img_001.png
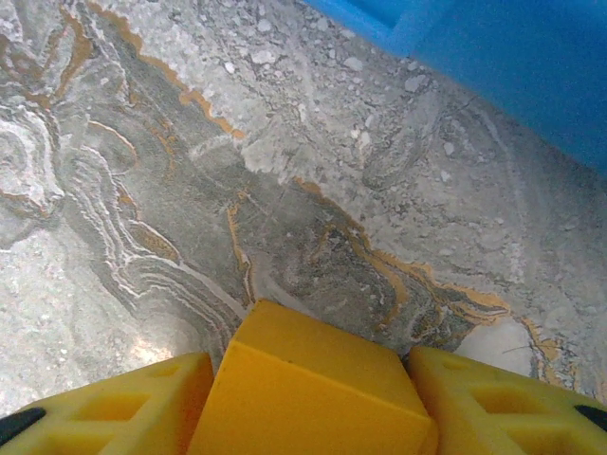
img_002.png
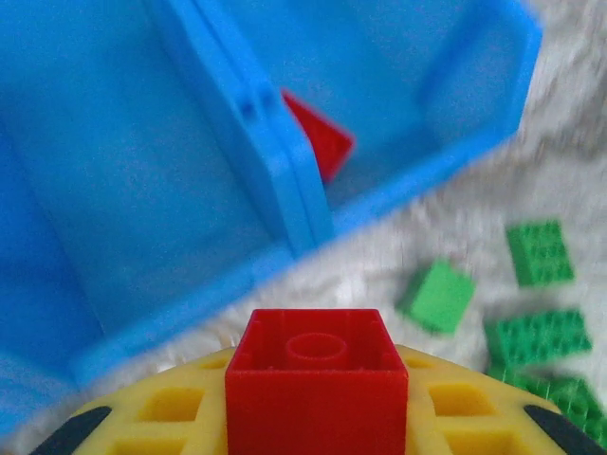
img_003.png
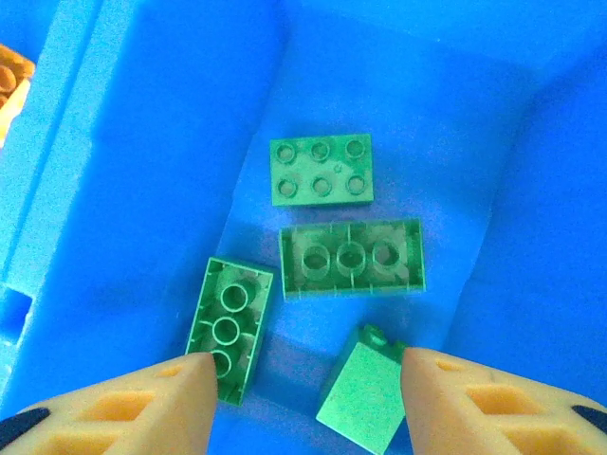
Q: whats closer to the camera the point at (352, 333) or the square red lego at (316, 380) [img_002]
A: the square red lego at (316, 380)
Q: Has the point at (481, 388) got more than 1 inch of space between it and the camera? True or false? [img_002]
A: true
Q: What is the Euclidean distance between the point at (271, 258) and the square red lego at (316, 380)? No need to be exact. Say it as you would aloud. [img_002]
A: six inches
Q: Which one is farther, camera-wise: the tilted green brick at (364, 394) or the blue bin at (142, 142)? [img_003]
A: the tilted green brick
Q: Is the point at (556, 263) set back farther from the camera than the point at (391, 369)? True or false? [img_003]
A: false
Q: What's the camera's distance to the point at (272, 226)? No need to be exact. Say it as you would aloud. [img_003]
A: eight inches
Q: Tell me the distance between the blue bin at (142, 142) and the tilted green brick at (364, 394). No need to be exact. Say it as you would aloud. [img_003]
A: five inches
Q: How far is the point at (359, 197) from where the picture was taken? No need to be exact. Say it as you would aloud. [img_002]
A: eleven inches
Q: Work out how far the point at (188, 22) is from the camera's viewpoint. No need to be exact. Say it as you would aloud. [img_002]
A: seven inches
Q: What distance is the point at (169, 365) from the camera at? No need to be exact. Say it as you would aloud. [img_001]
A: three inches
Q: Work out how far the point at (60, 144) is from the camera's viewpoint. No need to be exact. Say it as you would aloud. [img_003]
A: four inches
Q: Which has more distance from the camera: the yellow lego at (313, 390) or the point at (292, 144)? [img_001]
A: the point at (292, 144)
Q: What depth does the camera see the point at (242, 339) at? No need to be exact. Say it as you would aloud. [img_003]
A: seven inches
